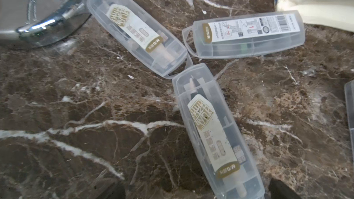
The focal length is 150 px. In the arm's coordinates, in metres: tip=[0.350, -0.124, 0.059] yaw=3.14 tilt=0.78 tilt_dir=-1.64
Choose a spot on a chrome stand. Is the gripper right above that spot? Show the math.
Chrome stand: pixel (22, 8)
Going straight down, the gripper lands at: (193, 177)
Offset right in the image ≈ -0.187 m
Offset up in the image ≈ 0.163 m
Image right, in the arm's axes = (cos(yaw), sin(yaw)) = (cos(3.14), sin(3.14)) = (-1.000, 0.002)
Image up, in the arm's axes = (-sin(yaw), cos(yaw)) = (-0.002, -1.000)
Move = offset right * image right + offset up * image up = -0.187 * (-1.000, 0.002) + 0.163 * (-0.002, -1.000) = (0.187, -0.163) m
Target = tip + move = (0.350, -0.124) + (0.187, -0.163) = (0.537, -0.287) m
Length of the move = sqrt(0.187^2 + (-0.163)^2) = 0.248 m
Lined up (within 0.02 m)? 0.248 >= 0.02, so no
